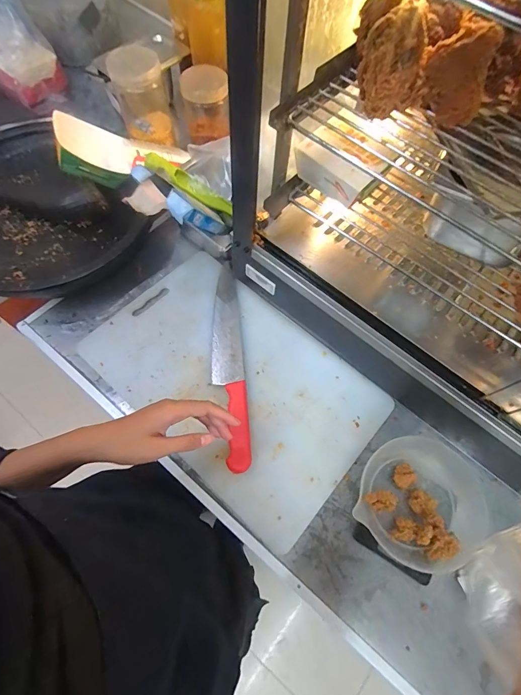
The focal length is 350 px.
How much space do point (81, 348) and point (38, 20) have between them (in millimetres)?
720

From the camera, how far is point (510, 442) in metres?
0.42

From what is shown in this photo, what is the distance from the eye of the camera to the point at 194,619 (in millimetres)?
294

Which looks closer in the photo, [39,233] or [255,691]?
[39,233]

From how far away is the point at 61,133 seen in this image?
22.98 inches

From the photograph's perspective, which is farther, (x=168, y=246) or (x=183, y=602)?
(x=168, y=246)

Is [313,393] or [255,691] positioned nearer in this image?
[313,393]

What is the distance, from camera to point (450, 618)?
1.421 ft

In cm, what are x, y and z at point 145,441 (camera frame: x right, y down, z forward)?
(-11.2, 9.2, 34.4)

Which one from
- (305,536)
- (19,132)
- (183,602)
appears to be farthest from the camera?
(19,132)

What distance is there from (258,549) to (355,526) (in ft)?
0.44

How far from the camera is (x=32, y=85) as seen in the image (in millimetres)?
762

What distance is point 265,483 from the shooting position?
0.49m

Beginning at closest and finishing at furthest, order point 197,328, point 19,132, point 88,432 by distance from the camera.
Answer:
point 88,432 → point 197,328 → point 19,132

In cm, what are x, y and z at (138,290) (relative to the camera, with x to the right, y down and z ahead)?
(-21.3, -9.9, 61.8)

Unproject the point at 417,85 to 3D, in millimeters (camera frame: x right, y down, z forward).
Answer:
(162, -271, 362)

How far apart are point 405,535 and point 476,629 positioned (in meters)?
0.13

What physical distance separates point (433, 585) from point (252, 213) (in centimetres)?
54.6

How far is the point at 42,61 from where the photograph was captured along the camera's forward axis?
29.26 inches

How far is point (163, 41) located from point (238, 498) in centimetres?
88.3

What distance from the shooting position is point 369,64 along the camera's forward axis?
13.93 inches

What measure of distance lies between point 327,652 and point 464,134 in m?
1.43

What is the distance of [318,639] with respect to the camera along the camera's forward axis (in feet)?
3.87
